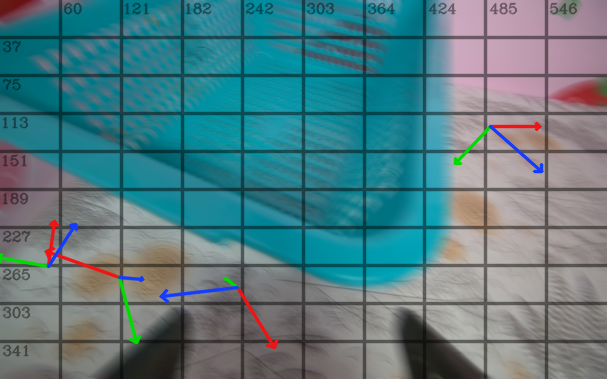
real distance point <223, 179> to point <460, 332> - 22.1 cm
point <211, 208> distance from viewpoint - 6.7 cm
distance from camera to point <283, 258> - 6.2 cm
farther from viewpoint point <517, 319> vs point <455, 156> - Point <455, 156>
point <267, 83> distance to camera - 30.7 cm
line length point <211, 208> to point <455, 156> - 28.2 cm
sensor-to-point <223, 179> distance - 20.7 cm
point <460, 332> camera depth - 14.6 cm
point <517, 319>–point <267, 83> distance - 34.8 cm
